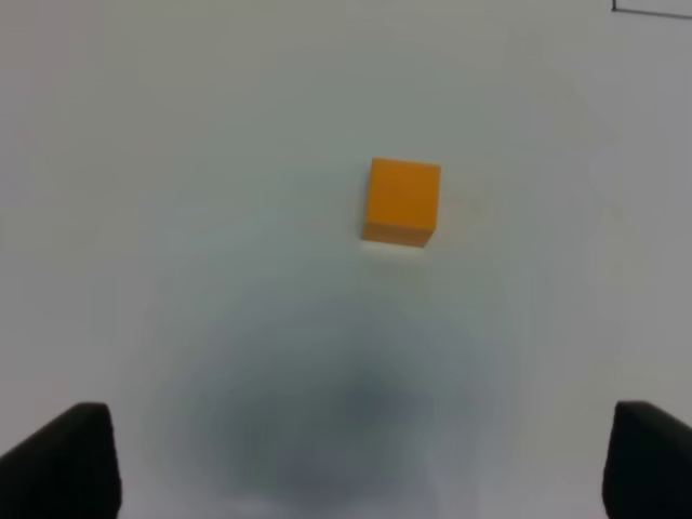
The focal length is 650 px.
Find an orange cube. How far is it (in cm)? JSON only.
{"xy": [404, 188], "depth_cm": 37.0}
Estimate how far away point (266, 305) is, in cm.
37.9
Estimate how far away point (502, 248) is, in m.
0.397
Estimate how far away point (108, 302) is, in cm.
37.4
